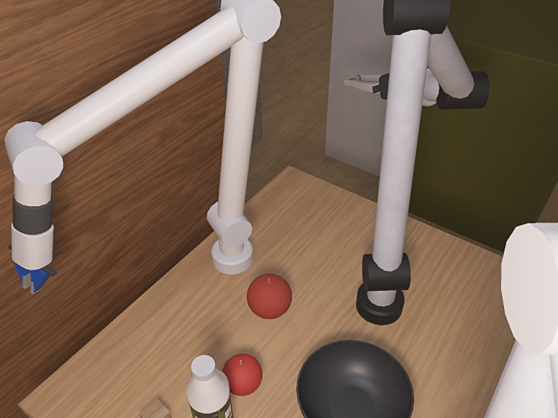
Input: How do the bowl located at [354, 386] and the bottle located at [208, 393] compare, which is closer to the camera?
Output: The bottle.
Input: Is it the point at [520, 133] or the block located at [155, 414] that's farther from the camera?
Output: The point at [520, 133].
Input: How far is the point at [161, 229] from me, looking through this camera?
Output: 127.4cm.
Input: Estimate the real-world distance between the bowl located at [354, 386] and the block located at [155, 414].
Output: 30.7cm.
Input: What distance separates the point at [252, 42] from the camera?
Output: 74.0cm.
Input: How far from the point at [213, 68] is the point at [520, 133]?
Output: 99.3cm.
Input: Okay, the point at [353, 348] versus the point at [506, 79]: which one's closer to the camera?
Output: The point at [353, 348].
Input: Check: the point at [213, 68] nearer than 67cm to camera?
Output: No.
